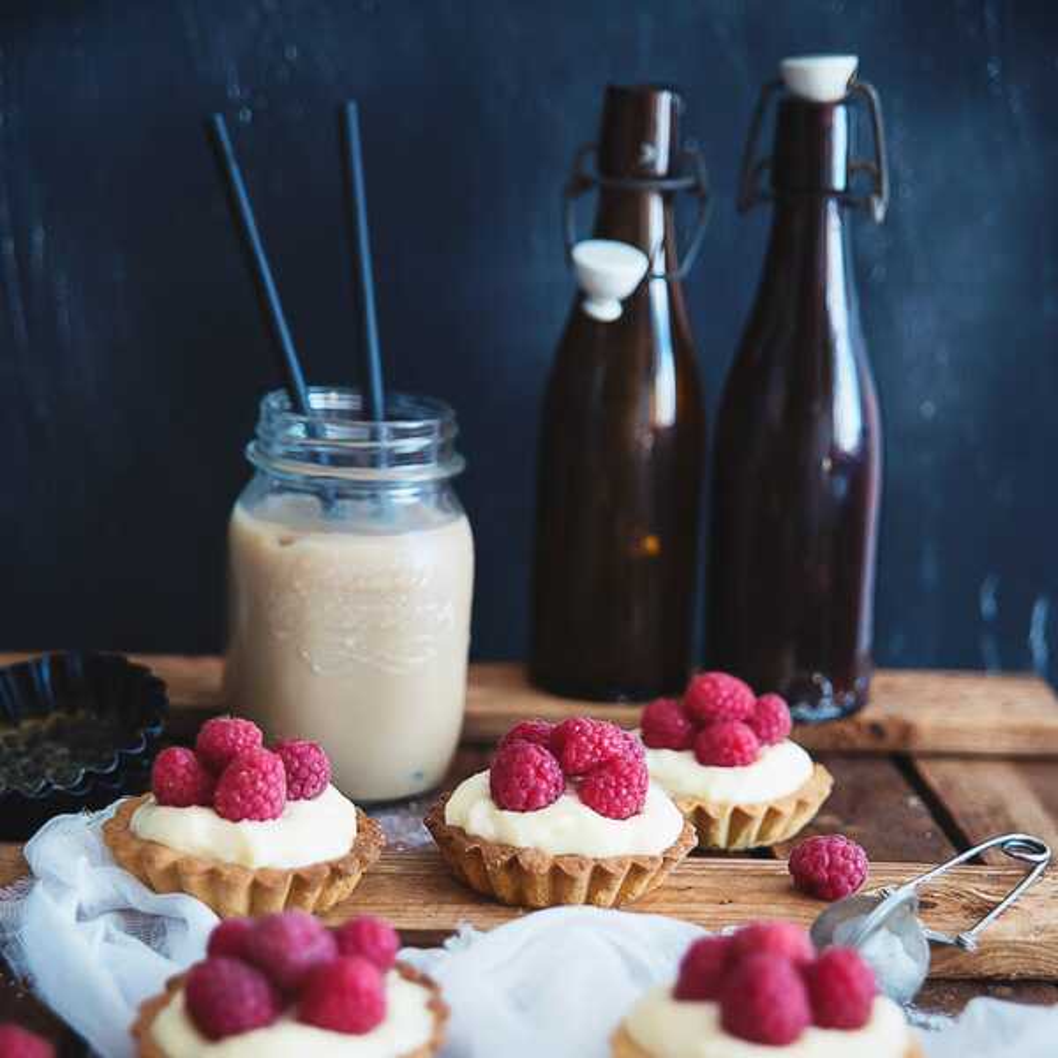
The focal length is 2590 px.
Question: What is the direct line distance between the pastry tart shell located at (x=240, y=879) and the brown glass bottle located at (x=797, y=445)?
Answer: 27.4 cm

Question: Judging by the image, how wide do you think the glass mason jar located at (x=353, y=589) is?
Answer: 8.2 cm

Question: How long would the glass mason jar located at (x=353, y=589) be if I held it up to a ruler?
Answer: 13.6 cm

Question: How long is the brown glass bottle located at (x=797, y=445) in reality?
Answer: 21.7 cm

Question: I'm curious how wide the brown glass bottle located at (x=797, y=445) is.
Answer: 5.7 cm

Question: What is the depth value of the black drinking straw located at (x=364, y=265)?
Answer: 86.4 cm

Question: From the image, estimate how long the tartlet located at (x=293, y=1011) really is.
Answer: 8.0 cm

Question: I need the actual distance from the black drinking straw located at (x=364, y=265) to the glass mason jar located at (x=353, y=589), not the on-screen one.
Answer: 10.9 cm

